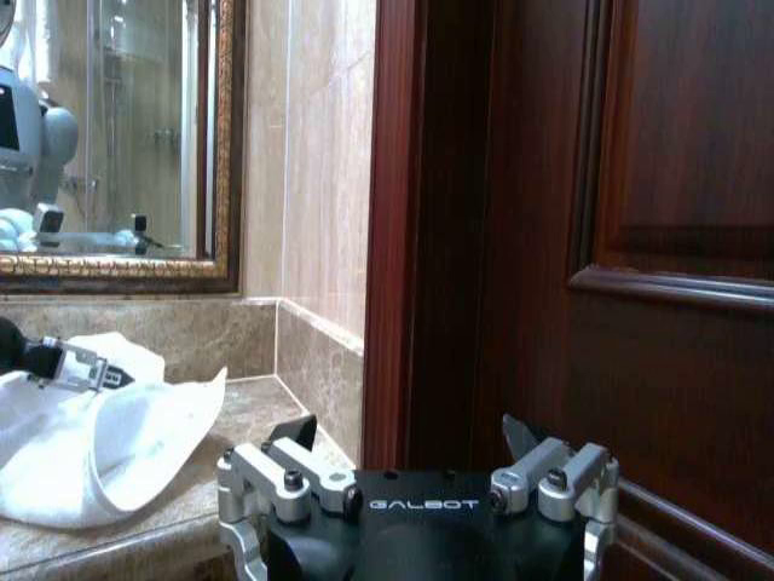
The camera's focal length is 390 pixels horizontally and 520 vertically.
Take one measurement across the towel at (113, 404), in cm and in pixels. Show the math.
Physical size ≈ 22.4 cm
Opposite edges: (113, 333), (113, 522)
Size in pixels = 522 - 333 = 189 px
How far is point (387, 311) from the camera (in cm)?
44.7
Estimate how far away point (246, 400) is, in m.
0.68
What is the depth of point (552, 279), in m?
0.40
